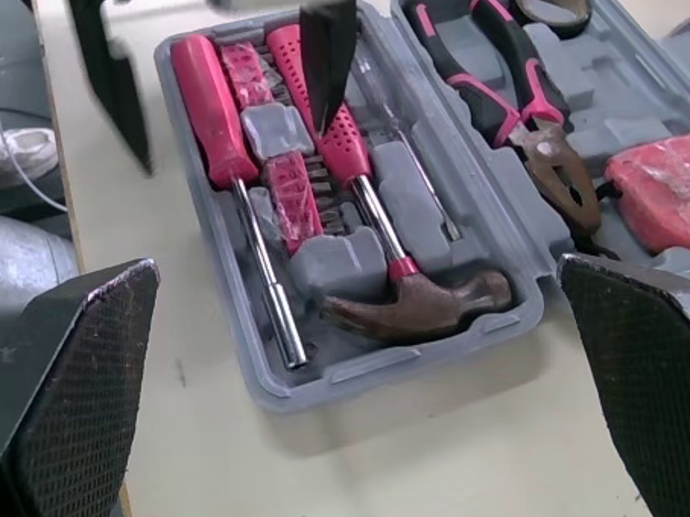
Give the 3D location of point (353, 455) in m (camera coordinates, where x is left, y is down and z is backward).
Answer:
(-0.003, 0.073, -0.226)

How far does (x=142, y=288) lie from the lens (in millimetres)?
95

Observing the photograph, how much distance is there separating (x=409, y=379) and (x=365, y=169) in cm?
9.3

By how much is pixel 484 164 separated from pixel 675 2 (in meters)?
0.200

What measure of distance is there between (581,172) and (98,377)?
0.249m

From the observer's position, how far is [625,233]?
0.267 meters

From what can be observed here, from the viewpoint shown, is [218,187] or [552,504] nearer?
[552,504]

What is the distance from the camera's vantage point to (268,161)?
266mm

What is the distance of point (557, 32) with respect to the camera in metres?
0.327

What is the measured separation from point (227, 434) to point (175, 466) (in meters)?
0.022

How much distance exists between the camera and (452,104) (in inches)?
11.24

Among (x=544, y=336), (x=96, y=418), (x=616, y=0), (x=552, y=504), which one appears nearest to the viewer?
(x=96, y=418)

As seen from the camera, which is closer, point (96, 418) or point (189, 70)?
point (96, 418)

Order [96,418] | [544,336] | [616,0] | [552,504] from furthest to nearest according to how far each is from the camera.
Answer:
[616,0] > [544,336] > [552,504] > [96,418]

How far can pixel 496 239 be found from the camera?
0.249 metres

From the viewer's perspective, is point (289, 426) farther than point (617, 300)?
Yes

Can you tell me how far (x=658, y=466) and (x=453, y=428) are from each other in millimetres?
158

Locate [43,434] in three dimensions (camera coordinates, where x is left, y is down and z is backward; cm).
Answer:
(3.1, 1.8, -5.9)

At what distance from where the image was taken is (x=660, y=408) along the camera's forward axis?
0.078 meters

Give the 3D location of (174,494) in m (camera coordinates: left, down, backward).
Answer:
(0.063, 0.086, -0.217)

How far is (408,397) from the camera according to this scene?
237mm

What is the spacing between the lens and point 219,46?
0.988 feet

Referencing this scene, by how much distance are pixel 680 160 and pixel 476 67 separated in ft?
0.350
